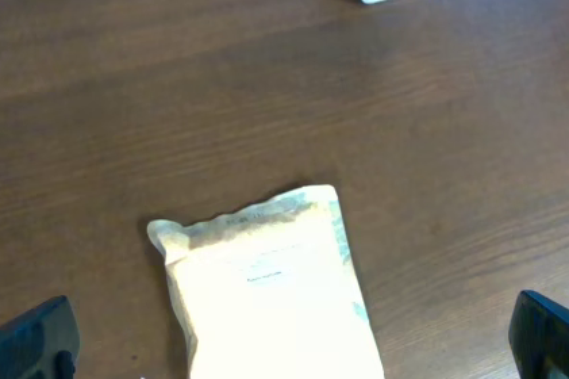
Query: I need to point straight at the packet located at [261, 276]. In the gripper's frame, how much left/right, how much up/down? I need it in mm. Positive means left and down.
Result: (+26, +148)
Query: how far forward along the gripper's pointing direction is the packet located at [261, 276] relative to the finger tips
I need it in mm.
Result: 186
